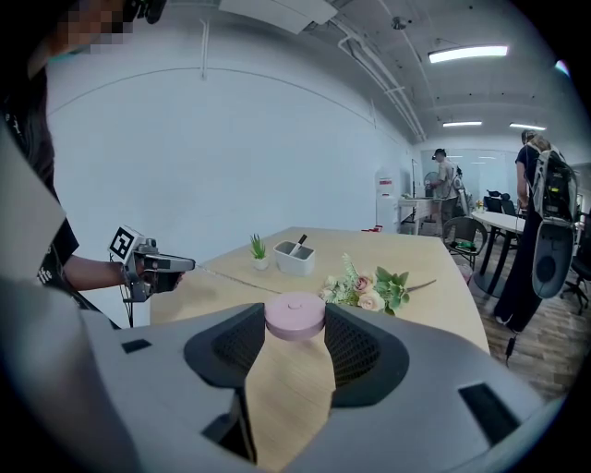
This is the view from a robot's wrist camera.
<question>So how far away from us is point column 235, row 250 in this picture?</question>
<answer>I'd estimate 77.0 cm.</answer>
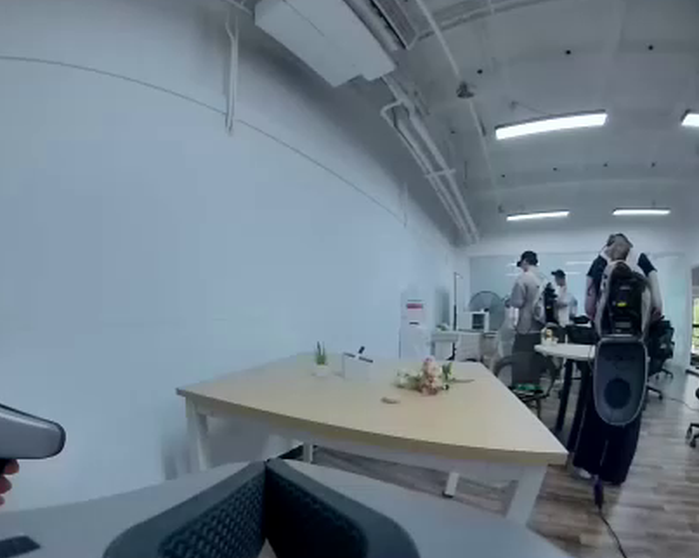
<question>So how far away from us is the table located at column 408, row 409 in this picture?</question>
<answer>I'd estimate 63.8 cm.</answer>
